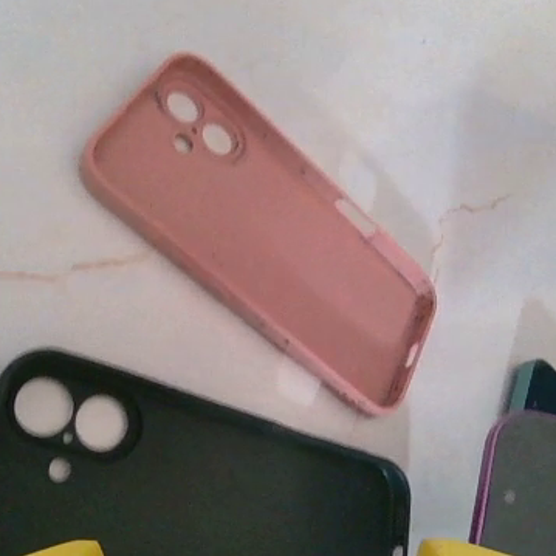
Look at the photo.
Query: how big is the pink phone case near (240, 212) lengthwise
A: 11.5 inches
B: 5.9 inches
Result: B
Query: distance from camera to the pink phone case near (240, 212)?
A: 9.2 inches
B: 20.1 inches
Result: A
